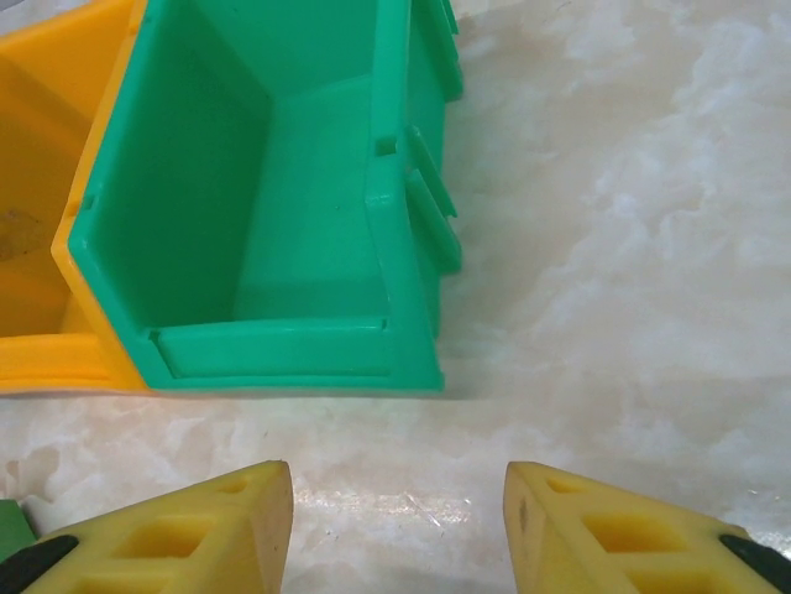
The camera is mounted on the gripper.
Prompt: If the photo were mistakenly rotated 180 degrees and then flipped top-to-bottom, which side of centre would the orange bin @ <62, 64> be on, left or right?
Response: right

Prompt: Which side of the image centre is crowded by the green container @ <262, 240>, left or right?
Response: left

